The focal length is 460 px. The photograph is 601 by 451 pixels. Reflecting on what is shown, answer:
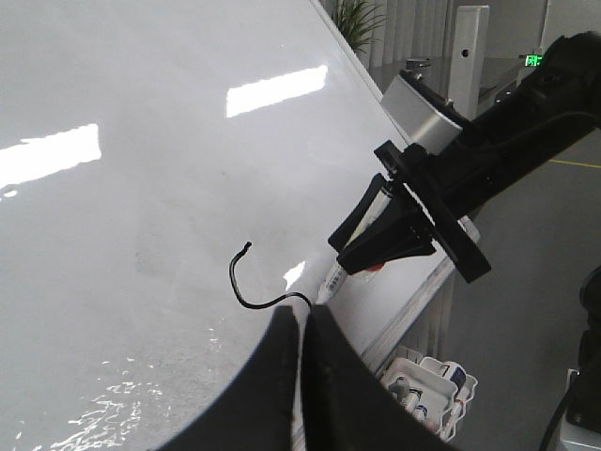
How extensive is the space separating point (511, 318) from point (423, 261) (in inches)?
55.80

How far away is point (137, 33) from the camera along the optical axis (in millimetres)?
420

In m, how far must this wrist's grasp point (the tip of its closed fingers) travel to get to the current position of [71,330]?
0.22

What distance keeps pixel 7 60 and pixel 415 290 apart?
0.44 meters

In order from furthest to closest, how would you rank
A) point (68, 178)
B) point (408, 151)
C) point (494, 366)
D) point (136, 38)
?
point (494, 366) → point (136, 38) → point (408, 151) → point (68, 178)

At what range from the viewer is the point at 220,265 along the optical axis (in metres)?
0.37

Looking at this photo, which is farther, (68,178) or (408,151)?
(408,151)

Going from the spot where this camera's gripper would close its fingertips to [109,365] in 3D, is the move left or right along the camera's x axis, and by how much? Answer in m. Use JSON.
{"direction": "left", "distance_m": 0.116}

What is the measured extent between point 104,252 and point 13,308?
0.06m

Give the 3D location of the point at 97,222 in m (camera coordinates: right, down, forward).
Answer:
(-0.140, 0.011, 0.319)

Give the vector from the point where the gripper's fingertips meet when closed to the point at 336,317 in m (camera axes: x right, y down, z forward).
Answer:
(0.033, 0.069, 0.311)

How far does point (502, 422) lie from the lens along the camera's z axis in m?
1.40

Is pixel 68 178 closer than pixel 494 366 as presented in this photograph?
Yes

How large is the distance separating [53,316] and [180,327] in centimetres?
8.0

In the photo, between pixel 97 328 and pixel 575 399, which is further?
pixel 575 399

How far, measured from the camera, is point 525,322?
1766 mm

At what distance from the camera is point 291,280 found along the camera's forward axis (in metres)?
0.41

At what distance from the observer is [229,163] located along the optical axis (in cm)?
42.4

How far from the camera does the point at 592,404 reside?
46.7 cm

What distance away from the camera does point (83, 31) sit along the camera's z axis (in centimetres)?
38.0

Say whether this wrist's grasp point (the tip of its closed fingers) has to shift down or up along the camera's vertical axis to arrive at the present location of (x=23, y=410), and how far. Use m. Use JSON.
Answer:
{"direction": "down", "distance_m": 0.075}

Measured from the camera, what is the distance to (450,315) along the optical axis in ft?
2.56

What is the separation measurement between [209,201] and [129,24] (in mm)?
178

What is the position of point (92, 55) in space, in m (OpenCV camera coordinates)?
(-0.168, -0.121, 0.377)

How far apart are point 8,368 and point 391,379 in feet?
1.54

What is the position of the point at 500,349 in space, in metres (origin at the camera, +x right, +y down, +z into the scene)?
(0.703, 0.501, 1.644)

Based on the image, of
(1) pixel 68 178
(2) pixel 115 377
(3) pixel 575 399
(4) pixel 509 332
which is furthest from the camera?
(4) pixel 509 332
